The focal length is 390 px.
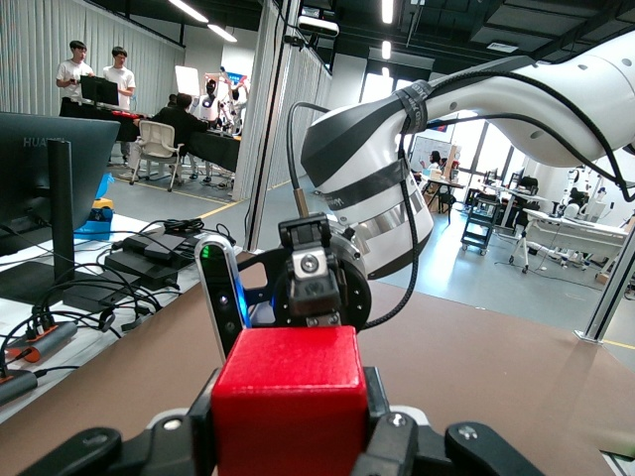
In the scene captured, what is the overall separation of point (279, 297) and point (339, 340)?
5.40 inches

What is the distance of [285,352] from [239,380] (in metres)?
0.023

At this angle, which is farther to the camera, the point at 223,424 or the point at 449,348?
the point at 449,348

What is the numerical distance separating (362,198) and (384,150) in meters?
0.053

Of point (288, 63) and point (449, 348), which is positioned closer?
point (449, 348)

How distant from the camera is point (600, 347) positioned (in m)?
1.235

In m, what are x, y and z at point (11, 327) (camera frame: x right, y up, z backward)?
(-0.579, -0.160, -0.714)

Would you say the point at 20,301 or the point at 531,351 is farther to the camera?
the point at 531,351

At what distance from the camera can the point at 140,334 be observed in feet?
2.580

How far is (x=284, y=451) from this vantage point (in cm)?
12.2

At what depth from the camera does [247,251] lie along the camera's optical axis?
1.353 meters

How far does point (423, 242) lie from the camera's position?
1.367 ft

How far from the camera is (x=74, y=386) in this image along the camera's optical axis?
61.4cm

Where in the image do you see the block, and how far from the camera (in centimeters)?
[288, 396], 12.0 centimeters

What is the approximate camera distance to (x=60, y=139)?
0.828 m

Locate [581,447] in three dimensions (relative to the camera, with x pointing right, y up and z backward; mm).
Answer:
(501, -394, -732)

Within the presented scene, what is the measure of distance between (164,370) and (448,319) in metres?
0.856

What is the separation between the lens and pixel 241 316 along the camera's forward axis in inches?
11.02
